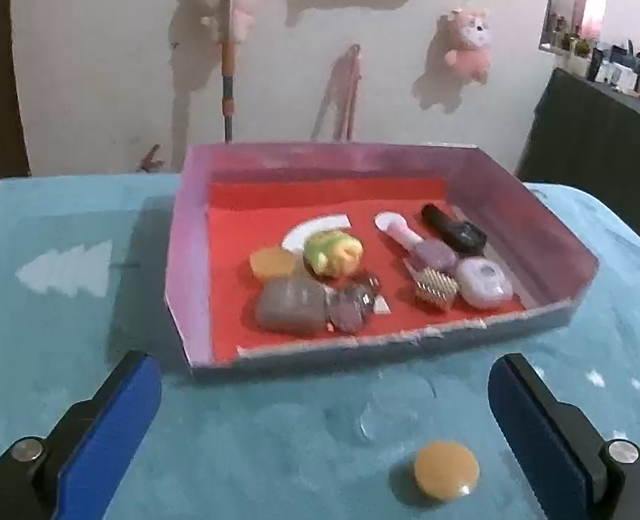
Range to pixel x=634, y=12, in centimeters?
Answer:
125.6 centimeters
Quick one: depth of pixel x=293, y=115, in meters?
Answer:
1.336 meters
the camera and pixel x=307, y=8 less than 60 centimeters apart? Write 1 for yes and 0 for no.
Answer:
0
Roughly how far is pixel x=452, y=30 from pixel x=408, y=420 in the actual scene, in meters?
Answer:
1.270 meters
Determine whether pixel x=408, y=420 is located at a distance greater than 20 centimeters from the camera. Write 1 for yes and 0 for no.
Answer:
1
